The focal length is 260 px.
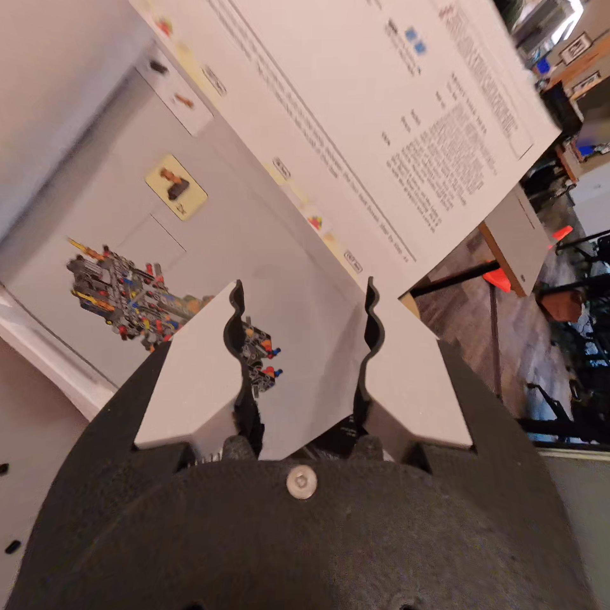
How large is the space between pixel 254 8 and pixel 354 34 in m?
0.06

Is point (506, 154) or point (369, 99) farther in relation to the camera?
point (506, 154)

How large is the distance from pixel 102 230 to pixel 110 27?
0.332 feet

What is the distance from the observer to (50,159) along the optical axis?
0.15m

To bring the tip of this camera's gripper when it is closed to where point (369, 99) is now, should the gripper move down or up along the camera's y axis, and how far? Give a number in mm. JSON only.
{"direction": "up", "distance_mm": 116}

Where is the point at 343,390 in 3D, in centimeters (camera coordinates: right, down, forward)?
(2.8, 6.2, 18.7)

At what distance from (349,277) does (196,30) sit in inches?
6.43

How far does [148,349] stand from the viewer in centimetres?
18.2

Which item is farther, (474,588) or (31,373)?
(31,373)

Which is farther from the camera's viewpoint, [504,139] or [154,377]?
[504,139]

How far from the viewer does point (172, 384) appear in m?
0.07

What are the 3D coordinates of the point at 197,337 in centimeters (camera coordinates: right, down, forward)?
(-3.8, 1.1, 9.0)

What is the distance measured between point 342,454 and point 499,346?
9.320 ft

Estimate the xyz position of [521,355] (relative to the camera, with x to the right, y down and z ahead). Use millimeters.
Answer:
(2211, 518, 2618)

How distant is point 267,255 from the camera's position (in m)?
0.16

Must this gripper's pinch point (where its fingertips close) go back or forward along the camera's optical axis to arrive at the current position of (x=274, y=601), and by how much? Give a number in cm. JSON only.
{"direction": "back", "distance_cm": 11.6}

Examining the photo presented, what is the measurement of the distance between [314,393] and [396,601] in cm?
15.3

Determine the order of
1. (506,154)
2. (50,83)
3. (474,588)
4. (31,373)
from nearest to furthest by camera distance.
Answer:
(474,588) < (50,83) < (506,154) < (31,373)

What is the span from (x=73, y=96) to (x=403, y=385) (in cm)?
20.7

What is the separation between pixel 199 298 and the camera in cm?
17.1

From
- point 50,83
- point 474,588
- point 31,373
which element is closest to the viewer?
point 474,588

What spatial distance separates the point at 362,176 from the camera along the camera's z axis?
16.3 centimetres

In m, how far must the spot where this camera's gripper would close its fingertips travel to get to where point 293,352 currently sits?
0.06

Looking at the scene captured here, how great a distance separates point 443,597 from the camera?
37mm

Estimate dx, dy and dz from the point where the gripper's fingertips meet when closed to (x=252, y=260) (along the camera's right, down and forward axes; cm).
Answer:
(-3.5, -1.4, 1.2)

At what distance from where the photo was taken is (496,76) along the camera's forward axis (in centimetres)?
19.8

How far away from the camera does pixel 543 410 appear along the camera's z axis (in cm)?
254.6
